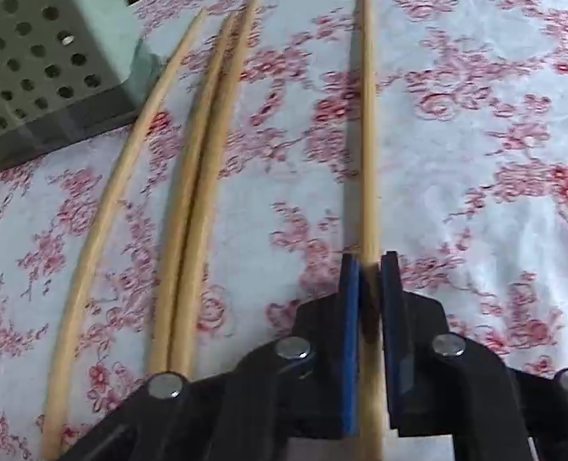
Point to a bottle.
Can't see any bottle.

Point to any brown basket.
No brown basket in this image.

Check whether the camera can see a single chopstick. Return a boolean.
True

